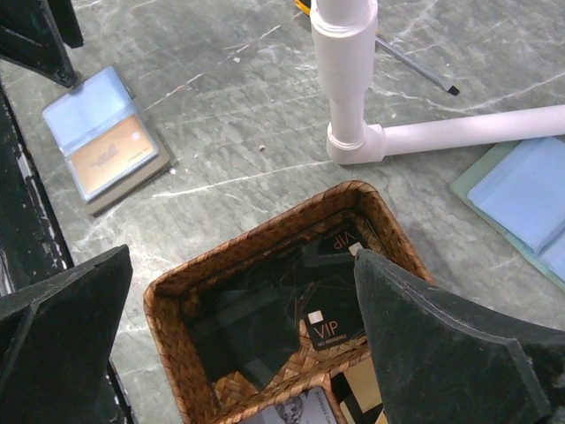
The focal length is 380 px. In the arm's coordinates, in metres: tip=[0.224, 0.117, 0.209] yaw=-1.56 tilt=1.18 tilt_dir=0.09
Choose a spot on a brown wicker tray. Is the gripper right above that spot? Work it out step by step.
Brown wicker tray: pixel (223, 402)
Where the gripper would land: (291, 298)
Gap right in the picture ≈ -0.060 m
Gap up in the picture ≈ -0.085 m
Picture right, in the arm's axes = (cos(yaw), sin(yaw)) = (cos(-1.56), sin(-1.56)) = (0.011, -1.000)
Picture up, in the arm's axes = (-sin(yaw), cos(yaw)) = (1.000, 0.011)
Move = gap right × picture right + gap up × picture up = -0.060 × (0.011, -1.000) + (-0.085) × (1.000, 0.011) = (-0.086, 0.059) m
Goal = tip + move = (0.224, 0.117) + (-0.086, 0.059) = (0.138, 0.176) m
Length of the move = √((-0.086)² + 0.059²) = 0.104 m
Lined up (within 0.02 m)? 0.104 ≥ 0.02, so no
